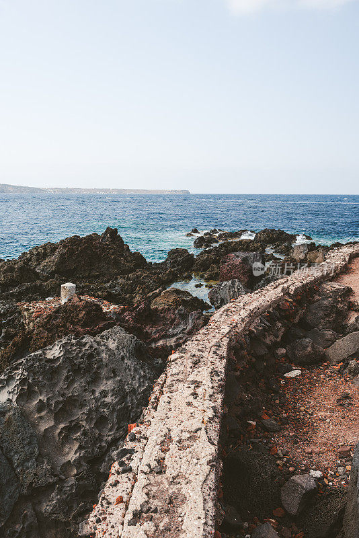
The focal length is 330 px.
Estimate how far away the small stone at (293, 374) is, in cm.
568.0
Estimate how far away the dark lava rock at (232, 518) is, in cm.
298.8
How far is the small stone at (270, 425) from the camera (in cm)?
434.8
